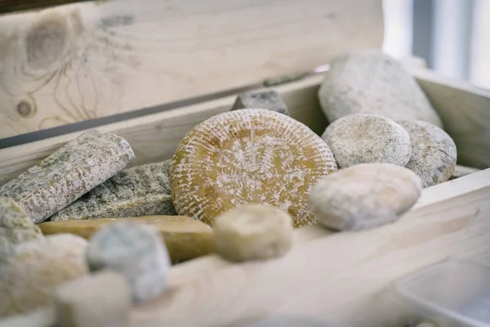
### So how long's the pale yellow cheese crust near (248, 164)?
169 mm

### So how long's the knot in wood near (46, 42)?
65 mm

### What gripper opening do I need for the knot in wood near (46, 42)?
44 mm

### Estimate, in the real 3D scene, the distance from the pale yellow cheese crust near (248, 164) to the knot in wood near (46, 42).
279 mm

